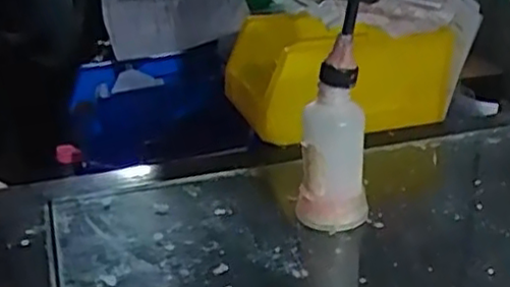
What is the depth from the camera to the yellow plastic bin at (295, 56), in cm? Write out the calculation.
Edges: (225, 79), (450, 79)
True size across the view ~ 18.9 cm
Size in pixels = 450 - 225 = 225 px
Focal length ~ 690 px
Distance = focal length * true size / size in pixels = 690 * 18.9 / 225 = 58.0 cm
